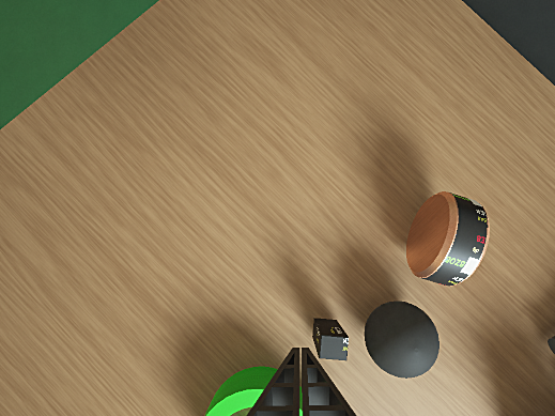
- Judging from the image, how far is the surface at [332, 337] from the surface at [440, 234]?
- 5 inches
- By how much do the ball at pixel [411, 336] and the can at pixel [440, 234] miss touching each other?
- 1 inch
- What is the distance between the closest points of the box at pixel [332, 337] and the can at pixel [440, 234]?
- 3 inches
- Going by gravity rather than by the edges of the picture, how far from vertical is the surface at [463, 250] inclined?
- 73°
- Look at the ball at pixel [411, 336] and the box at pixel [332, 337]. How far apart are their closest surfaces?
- 1 inch
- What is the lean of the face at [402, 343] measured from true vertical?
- 70°
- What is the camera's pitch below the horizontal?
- 82°
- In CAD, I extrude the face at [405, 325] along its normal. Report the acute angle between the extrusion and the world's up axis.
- 35°
